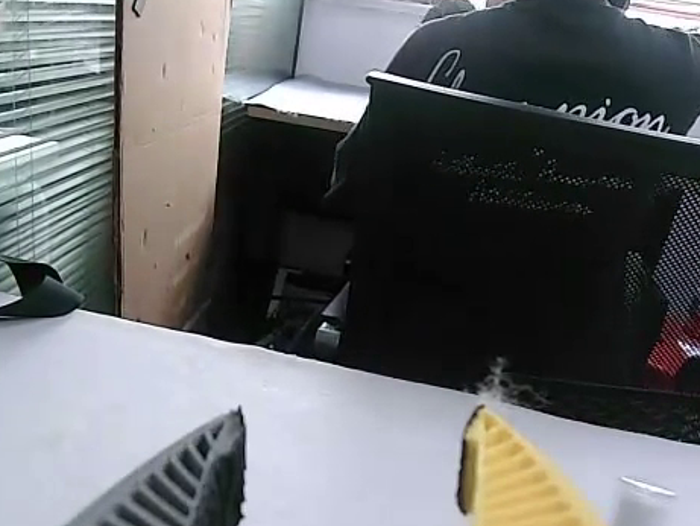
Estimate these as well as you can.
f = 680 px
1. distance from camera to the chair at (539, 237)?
Maybe 24.5 in.
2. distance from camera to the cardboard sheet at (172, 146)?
Maybe 47.9 in.
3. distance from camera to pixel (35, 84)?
Maybe 33.1 in.
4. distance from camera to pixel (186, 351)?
Maybe 20.7 in.
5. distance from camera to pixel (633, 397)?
Maybe 26.6 in.
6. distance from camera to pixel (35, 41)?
Maybe 32.6 in.
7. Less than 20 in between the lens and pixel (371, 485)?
yes
